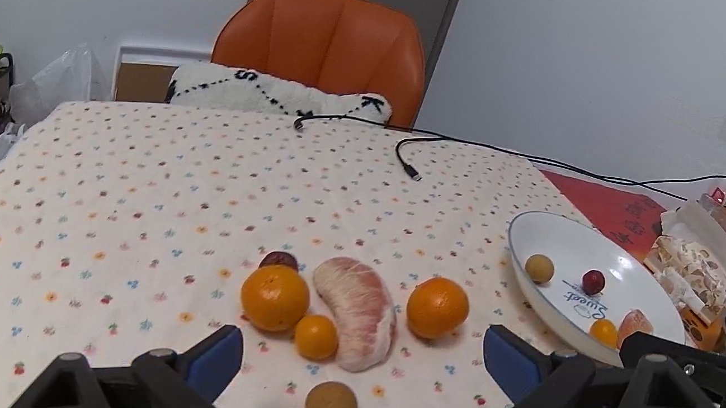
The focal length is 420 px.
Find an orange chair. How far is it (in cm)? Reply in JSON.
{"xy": [322, 37], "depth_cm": 88.4}
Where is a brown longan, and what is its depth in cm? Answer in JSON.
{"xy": [331, 407], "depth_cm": 18.5}
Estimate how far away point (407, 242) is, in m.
0.358
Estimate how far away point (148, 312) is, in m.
0.217
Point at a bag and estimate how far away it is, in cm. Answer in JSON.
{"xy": [699, 272], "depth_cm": 41.5}
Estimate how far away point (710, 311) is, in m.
0.396
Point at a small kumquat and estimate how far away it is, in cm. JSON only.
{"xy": [316, 336], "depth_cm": 22.2}
